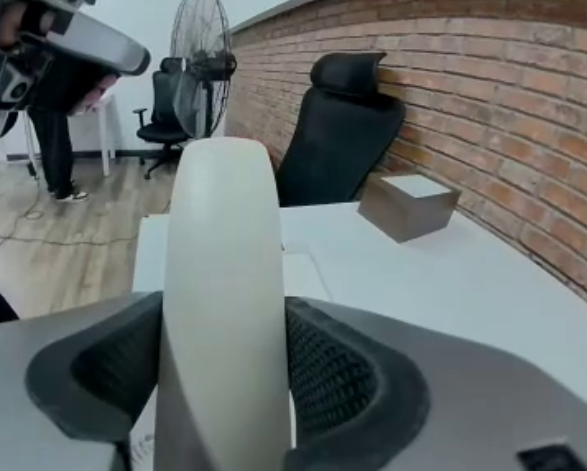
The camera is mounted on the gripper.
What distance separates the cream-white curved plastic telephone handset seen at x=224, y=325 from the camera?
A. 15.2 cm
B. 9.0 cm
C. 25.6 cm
B
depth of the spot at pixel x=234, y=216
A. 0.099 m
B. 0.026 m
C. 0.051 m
A
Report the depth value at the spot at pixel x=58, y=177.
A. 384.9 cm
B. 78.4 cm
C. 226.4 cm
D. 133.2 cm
D
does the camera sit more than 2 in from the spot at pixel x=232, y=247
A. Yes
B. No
A
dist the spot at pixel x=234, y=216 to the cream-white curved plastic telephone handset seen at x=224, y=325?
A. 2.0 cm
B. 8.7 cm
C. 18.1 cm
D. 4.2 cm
D
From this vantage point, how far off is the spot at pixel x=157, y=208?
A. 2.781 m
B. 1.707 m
B
